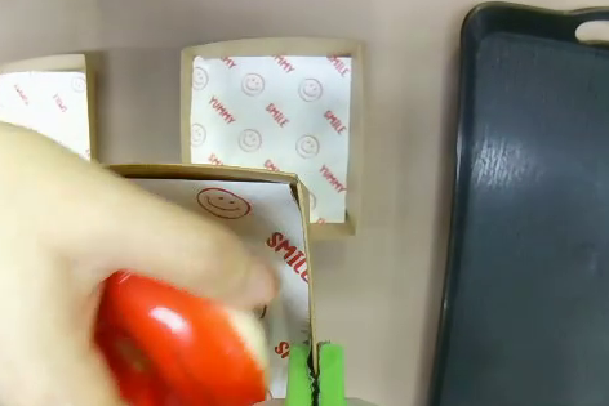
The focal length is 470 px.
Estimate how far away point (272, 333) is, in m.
0.156
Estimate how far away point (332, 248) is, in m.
0.382
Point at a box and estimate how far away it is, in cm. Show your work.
Location: (272, 145)
Edge pixels: (180, 135), (361, 139)
Apparent size = sqrt((361 - 180)**2 + (139 - 135)**2) = 181 px
True size ~ 14.0 cm
Depth = focal length * true size / apparent size = 470 * 14.0 / 181 = 36.4 cm
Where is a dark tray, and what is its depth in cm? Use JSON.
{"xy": [585, 232], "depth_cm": 35.2}
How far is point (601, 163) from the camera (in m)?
0.334
